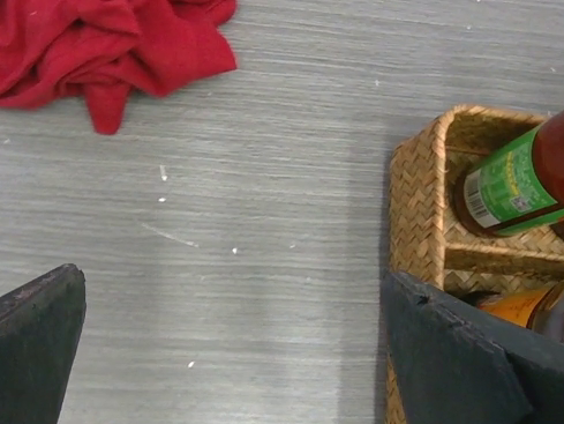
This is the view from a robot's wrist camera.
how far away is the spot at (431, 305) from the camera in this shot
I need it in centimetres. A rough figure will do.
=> 12
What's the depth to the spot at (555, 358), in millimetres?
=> 84
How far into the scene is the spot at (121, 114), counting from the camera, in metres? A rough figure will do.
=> 0.31
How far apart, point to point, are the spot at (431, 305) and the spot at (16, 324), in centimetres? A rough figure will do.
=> 9
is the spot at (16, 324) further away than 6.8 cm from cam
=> Yep
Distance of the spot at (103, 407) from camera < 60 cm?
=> Yep
